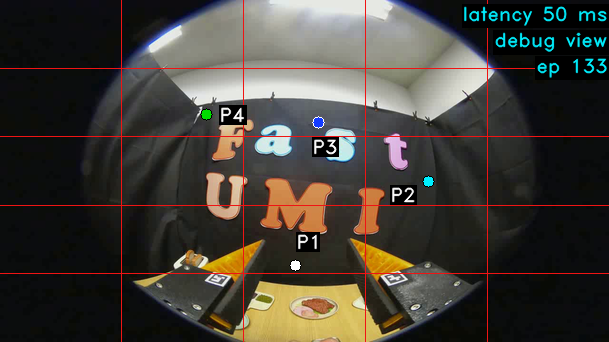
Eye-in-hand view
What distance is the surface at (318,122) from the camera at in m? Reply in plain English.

Estimated at 0.892 m.

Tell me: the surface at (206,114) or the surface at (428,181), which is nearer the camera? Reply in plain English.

The nearer one is the surface at (428,181).

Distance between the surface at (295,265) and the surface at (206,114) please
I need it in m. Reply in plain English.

Roughly 1.384 m.

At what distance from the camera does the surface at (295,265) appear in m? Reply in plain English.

0.737 m, roughly.

